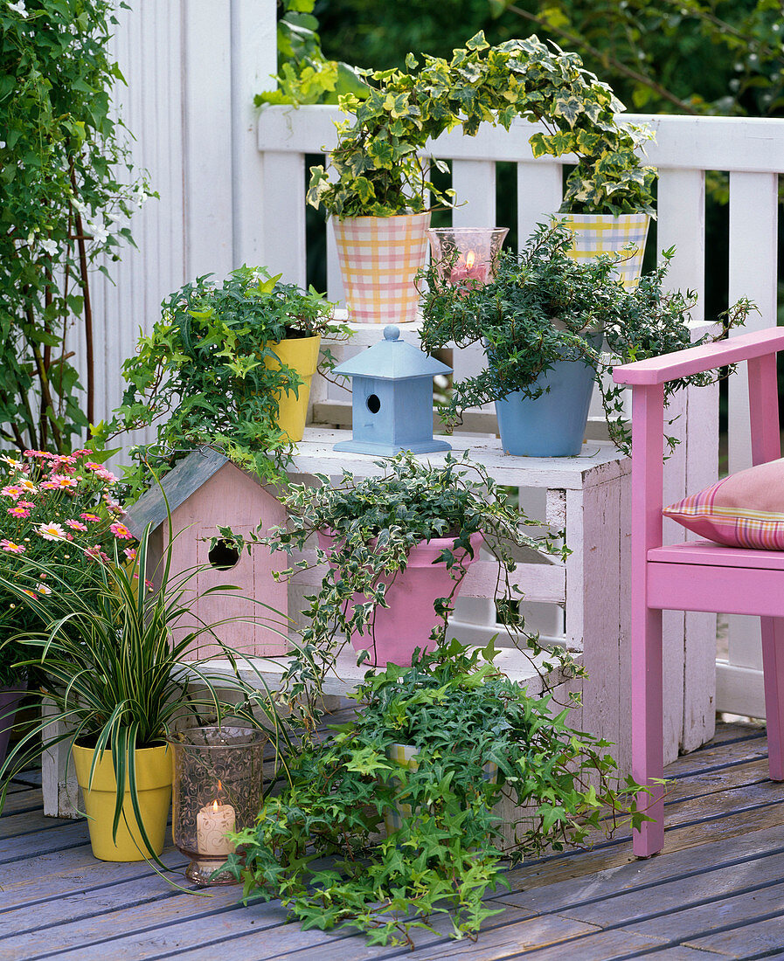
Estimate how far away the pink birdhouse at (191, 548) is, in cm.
468.2
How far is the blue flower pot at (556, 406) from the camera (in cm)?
457.9
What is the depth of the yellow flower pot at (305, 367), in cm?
492.7
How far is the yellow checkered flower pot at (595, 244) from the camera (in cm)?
493.4
